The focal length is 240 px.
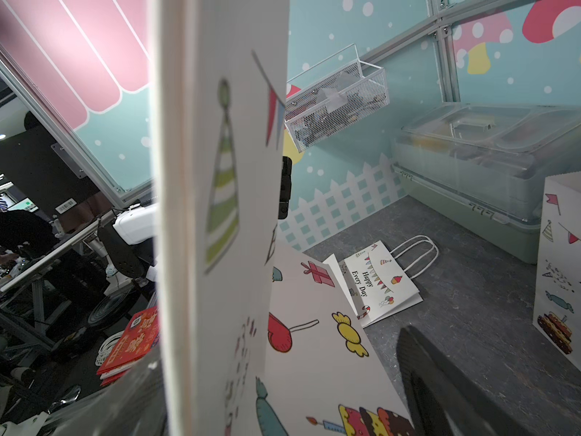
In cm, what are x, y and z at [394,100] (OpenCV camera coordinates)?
(31.3, -33.2, 72.6)

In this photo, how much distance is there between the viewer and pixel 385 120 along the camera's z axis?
74.8cm

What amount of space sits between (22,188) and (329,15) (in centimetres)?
95.9

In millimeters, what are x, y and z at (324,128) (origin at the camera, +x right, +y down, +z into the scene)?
(84, -205, 596)

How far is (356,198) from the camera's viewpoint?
0.850 m

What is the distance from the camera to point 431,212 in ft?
2.288

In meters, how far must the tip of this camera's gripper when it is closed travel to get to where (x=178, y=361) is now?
0.069

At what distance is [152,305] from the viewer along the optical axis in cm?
102.1

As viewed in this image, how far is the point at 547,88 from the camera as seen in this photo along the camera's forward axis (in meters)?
0.496

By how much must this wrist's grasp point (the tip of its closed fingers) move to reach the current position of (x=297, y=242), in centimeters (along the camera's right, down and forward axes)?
(2.5, 3.4, 79.8)

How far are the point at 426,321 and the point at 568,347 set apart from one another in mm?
187

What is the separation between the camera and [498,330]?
1.392 ft

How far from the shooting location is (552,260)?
317 millimetres

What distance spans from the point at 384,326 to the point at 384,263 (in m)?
0.159

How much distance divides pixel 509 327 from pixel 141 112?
0.923m

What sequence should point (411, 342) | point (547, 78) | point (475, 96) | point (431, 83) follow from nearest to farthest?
point (411, 342) → point (547, 78) → point (475, 96) → point (431, 83)

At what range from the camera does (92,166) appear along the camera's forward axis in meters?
0.678

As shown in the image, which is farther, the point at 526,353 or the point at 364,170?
the point at 364,170

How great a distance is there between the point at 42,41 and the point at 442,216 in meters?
1.081

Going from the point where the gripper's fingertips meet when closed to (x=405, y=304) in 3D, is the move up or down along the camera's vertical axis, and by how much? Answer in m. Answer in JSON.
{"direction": "down", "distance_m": 0.123}

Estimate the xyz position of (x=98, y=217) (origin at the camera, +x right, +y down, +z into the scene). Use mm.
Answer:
(-645, -2, 820)

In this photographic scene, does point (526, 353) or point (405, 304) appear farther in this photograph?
point (405, 304)

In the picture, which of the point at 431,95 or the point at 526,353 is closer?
the point at 526,353

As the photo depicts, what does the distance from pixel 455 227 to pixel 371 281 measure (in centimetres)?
25.3

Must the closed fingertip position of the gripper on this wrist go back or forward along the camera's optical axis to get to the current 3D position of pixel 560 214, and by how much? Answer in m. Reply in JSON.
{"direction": "forward", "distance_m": 0.182}

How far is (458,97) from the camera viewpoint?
71.8 centimetres

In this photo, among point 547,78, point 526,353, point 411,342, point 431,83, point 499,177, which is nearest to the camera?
point 411,342
